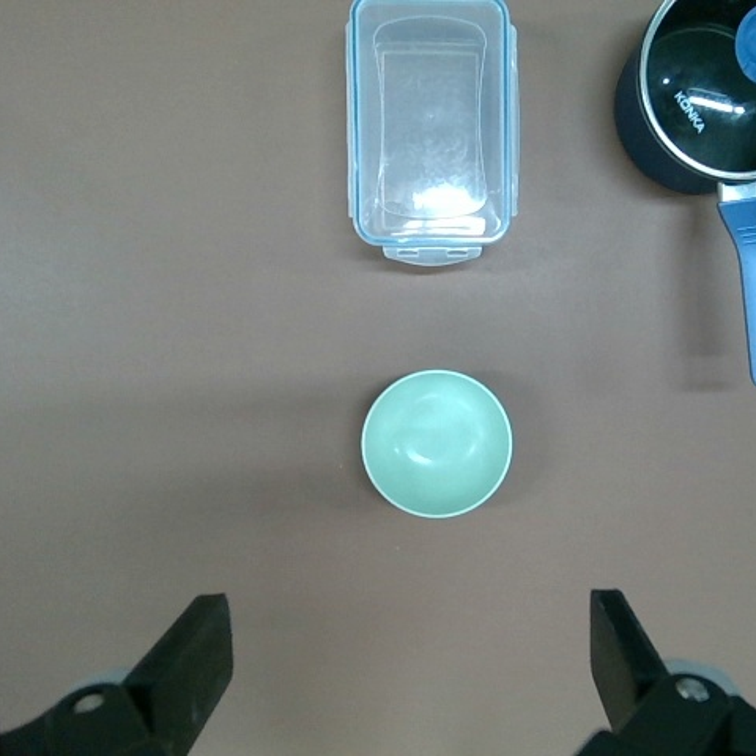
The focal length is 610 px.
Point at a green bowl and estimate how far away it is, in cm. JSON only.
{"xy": [435, 444], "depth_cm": 59.9}
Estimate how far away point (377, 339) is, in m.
0.59
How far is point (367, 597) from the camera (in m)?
0.62
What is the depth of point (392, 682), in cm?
62.4
